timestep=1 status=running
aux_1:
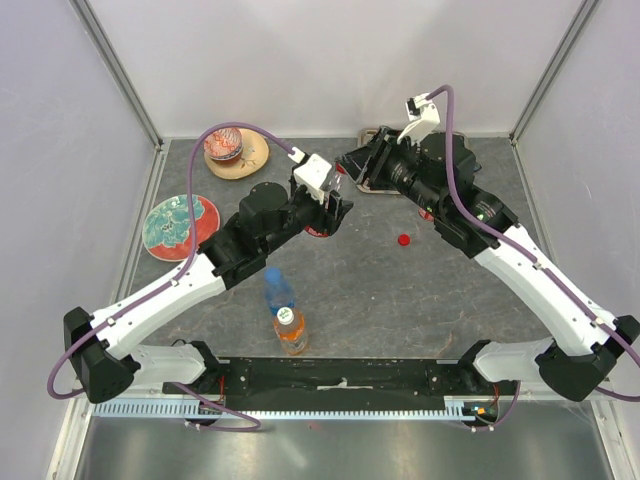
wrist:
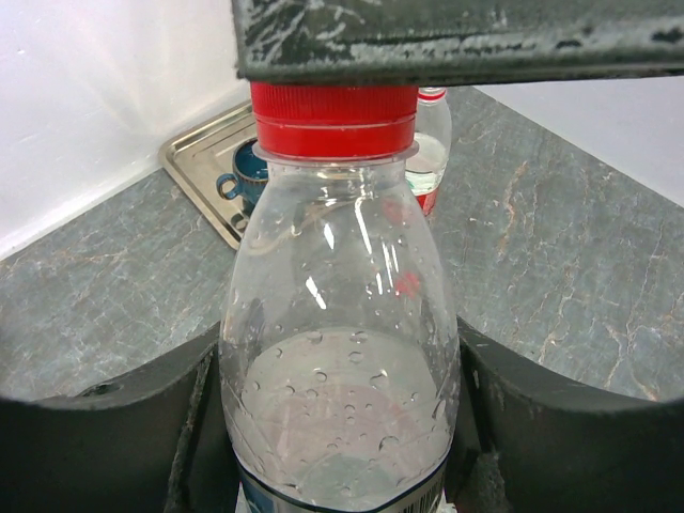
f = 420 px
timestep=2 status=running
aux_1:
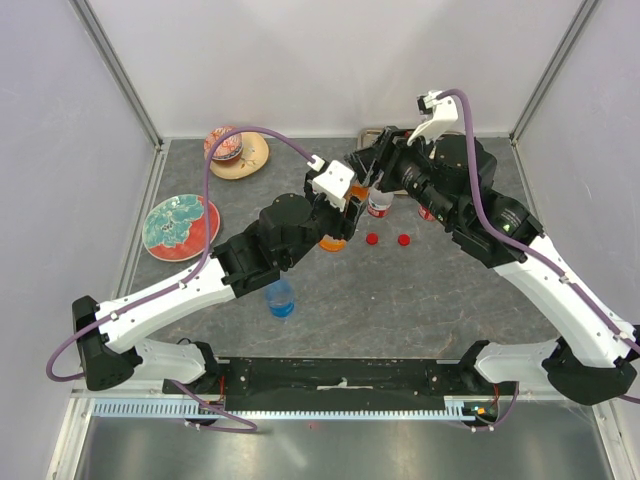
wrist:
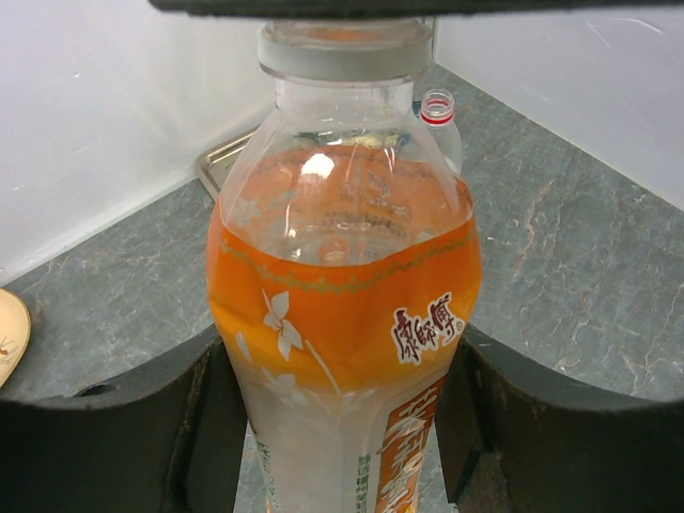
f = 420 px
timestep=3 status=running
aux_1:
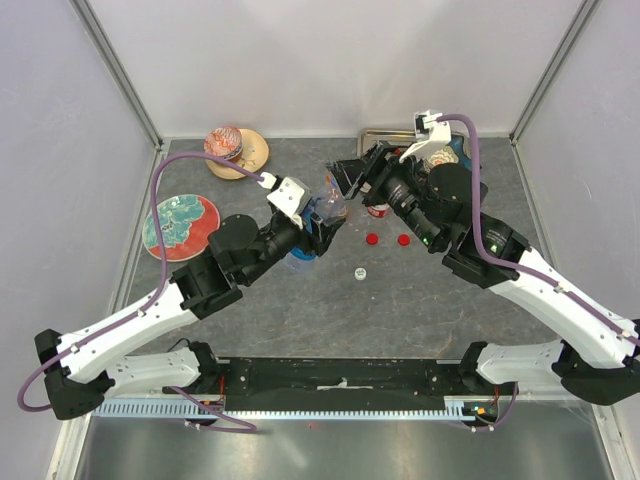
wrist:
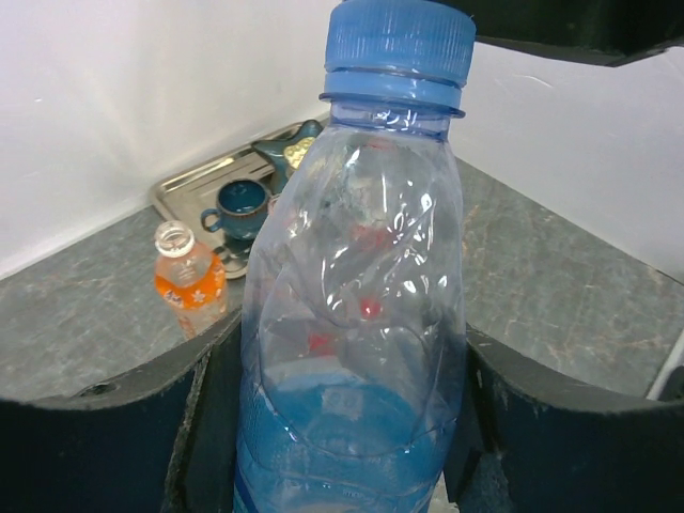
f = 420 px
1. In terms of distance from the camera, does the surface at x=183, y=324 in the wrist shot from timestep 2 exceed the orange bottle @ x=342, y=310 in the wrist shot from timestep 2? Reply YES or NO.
YES
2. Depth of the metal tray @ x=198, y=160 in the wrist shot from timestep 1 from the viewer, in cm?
62.3 cm
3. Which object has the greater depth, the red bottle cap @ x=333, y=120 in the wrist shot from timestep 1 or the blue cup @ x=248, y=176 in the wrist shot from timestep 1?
the blue cup
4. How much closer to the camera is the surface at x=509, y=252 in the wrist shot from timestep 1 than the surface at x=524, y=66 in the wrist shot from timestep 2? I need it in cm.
15.0 cm
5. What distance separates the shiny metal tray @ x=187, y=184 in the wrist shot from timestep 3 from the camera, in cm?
71.7 cm
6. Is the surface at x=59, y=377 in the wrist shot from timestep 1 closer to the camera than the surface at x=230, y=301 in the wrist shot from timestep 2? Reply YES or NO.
NO
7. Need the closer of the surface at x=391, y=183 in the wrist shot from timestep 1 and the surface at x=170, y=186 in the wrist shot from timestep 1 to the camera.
the surface at x=391, y=183 in the wrist shot from timestep 1
